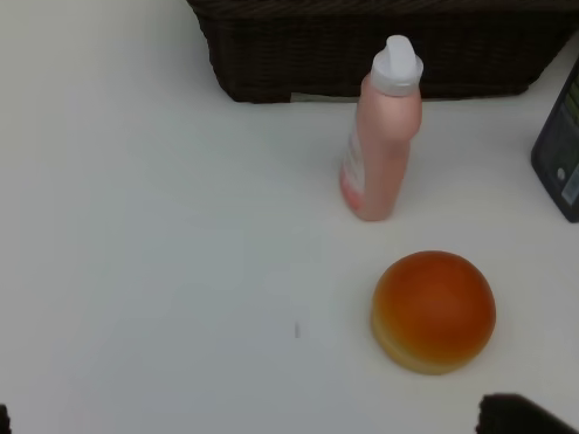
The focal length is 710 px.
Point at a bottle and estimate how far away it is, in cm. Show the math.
Pixel: (379, 139)
Edge pixels: (355, 120), (413, 135)
Span in pixels = sqrt((413 - 355)^2 + (135 - 120)^2) = 60 px
Physical span ≈ 3.6 cm
Distance = focal length * physical span / span in pixels = 710 * 3.6 / 60 = 42.6 cm
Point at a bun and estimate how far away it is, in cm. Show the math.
Pixel: (432, 311)
Edge pixels: (433, 252), (433, 374)
Span in pixels = 374 - 252 = 122 px
Physical span ≈ 6.9 cm
Distance = focal length * physical span / span in pixels = 710 * 6.9 / 122 = 40.2 cm
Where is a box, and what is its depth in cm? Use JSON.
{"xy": [566, 152], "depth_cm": 46.2}
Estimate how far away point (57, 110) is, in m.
0.536
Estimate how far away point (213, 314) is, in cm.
43.8
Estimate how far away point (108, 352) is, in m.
0.422
